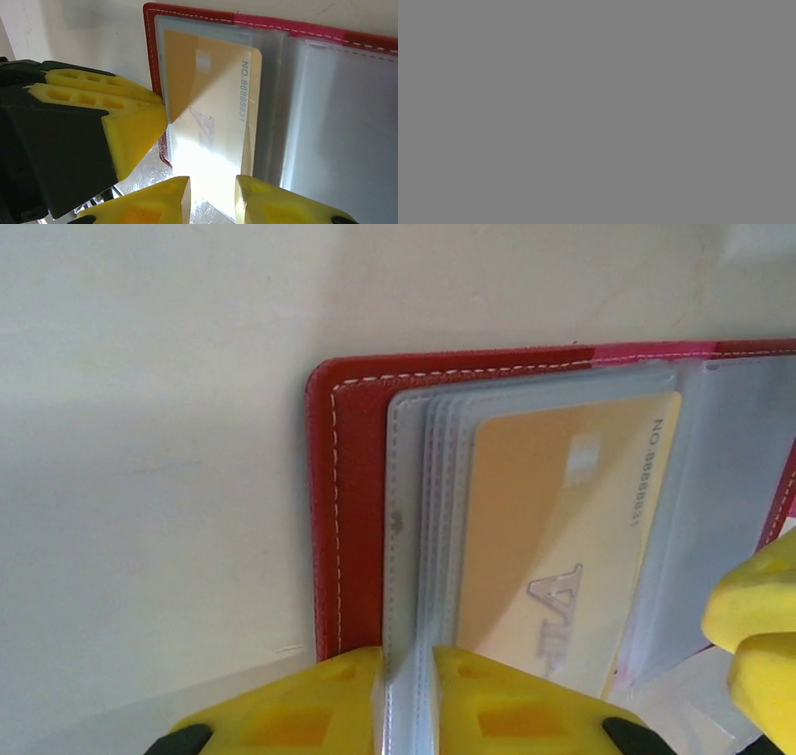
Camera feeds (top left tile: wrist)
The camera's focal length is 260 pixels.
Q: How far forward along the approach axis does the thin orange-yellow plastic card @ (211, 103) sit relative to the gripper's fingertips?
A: 3.1 cm
